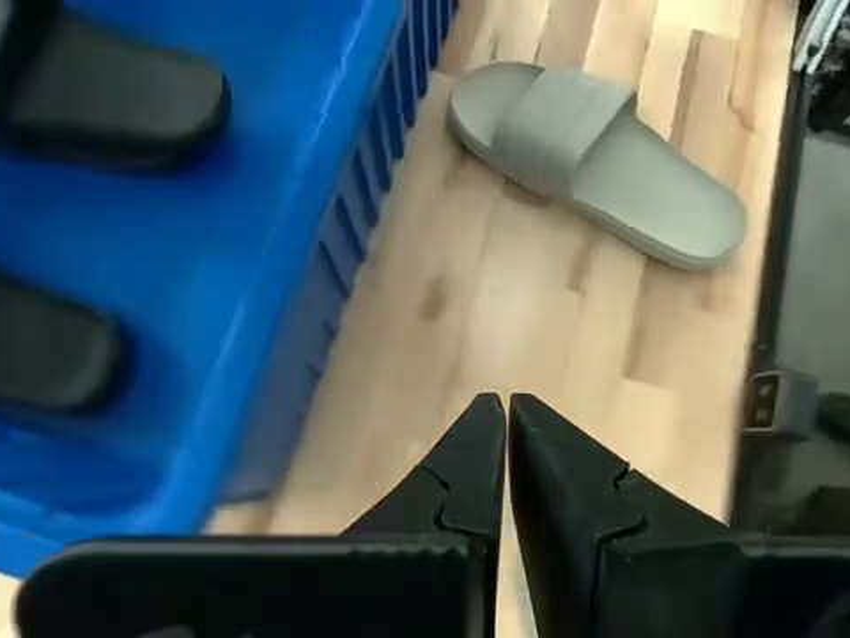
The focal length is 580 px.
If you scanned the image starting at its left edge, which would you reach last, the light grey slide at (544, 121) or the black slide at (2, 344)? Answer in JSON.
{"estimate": "the light grey slide"}

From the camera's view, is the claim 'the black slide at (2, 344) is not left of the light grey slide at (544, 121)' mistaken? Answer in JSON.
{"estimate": "yes"}

